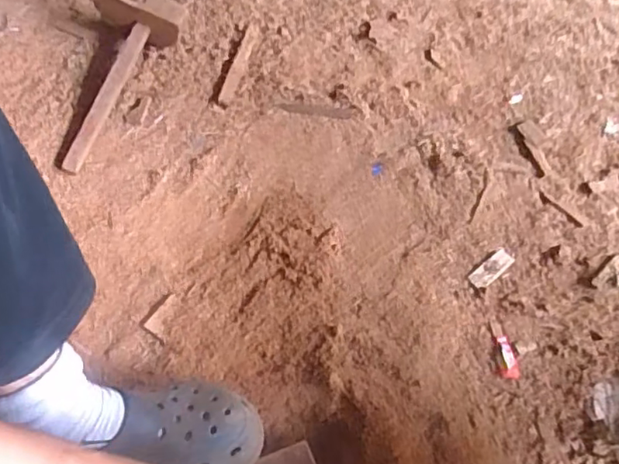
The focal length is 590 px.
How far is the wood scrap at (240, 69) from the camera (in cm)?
83.5
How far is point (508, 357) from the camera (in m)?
0.64
